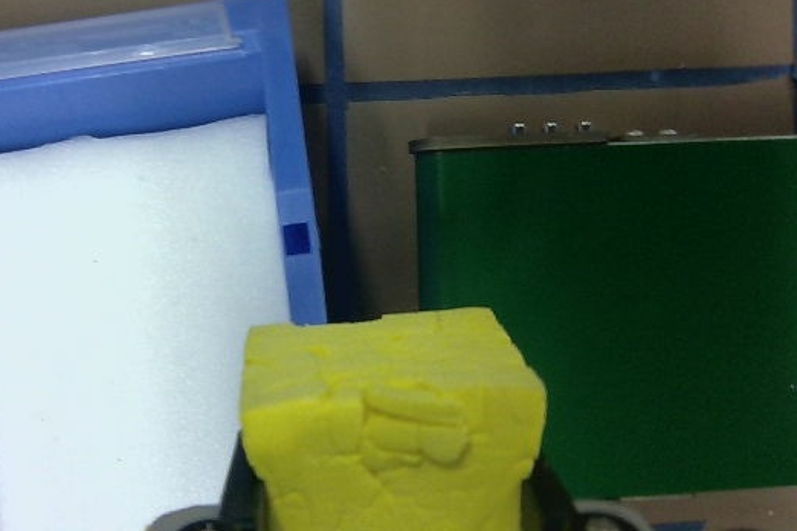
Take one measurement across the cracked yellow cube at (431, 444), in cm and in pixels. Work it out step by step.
Actual size ≈ 5.6 cm
Opposite edges: (243, 444), (539, 444)
Size in the image = 539 - 243 = 296 px
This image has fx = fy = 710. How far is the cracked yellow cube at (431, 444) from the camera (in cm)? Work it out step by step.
Depth = focal length · actual size / size in the image = 710 · 5.6 / 296 = 13.4 cm
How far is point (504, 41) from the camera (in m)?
0.36
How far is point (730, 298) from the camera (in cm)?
29.3
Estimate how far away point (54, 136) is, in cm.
32.7
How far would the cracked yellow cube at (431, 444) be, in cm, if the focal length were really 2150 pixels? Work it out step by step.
Depth = focal length · actual size / size in the image = 2150 · 5.6 / 296 = 40.7 cm
